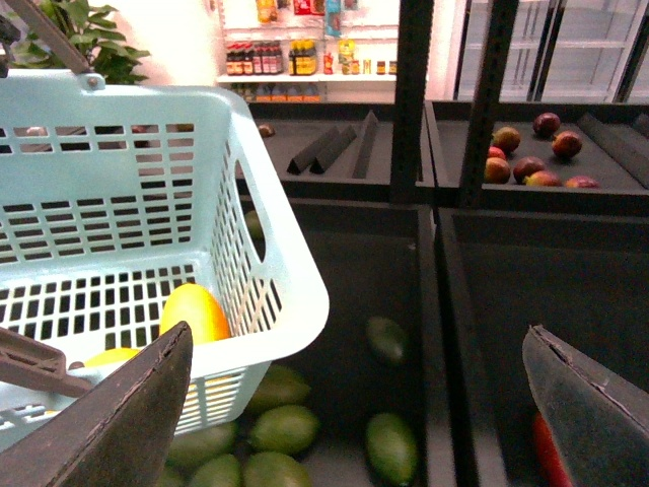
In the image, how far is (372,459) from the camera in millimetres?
440

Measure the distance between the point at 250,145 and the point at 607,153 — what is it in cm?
123.5

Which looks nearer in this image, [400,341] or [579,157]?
[400,341]

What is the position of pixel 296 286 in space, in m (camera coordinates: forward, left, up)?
(0.238, 0.017, -0.022)

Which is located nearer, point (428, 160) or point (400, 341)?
point (400, 341)

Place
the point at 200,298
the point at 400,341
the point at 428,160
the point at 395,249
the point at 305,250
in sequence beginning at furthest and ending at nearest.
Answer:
1. the point at 428,160
2. the point at 395,249
3. the point at 400,341
4. the point at 200,298
5. the point at 305,250

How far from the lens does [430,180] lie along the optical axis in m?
1.003

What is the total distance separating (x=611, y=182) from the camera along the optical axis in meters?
1.015

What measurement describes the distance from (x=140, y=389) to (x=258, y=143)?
0.935 ft

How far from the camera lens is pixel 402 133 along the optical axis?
0.820 m

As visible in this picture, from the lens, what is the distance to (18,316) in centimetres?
39.6

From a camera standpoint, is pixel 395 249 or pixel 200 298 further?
pixel 395 249

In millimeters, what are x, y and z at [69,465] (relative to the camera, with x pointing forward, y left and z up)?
(59, 38, -32)

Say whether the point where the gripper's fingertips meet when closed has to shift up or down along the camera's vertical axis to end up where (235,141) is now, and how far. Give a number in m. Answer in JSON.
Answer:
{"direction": "up", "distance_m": 0.116}

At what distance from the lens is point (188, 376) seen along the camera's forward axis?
0.097m

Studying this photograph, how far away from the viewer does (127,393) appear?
7.3cm

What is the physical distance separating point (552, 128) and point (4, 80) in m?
1.388

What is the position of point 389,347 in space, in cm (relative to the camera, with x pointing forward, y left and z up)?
(59.3, -9.5, -14.5)

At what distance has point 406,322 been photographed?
0.678 metres

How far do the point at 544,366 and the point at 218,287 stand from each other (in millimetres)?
390

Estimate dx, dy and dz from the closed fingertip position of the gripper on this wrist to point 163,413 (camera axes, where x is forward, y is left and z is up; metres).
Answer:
(-0.016, 0.042, -0.012)

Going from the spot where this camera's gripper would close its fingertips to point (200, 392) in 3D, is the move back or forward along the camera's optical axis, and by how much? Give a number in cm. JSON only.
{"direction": "forward", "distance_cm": 15.7}

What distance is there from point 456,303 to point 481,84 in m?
0.417

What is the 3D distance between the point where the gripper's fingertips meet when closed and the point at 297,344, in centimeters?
11.2

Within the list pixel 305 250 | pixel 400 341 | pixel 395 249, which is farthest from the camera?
pixel 395 249

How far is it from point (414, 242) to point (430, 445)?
0.486 metres

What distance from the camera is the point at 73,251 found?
0.427 meters
